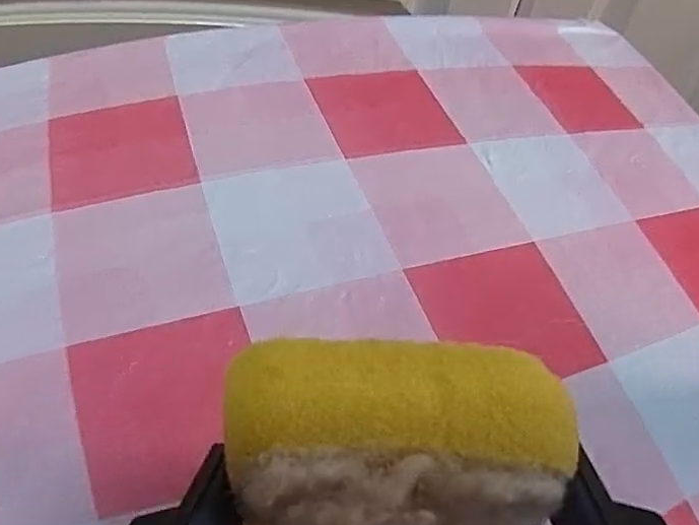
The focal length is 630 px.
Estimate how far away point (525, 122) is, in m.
0.285
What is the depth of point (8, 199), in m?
0.198
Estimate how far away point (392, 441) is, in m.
0.098
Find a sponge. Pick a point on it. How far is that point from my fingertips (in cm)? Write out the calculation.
Where the fingertips would meet: at (395, 465), depth ≈ 13.1 cm
Sponge: at (425, 456), depth ≈ 9.7 cm
Forward = object depth − fingertip depth = 9.7 − 13.1 = -3.4 cm
Right of the fingertips ≈ 0.5 cm
Down from the fingertips ≈ -1.0 cm
Straight-line distance = √(forward² + right² + down²) = √((-3.4)² + 0.5² + (-1.0)²) = 3.6 cm
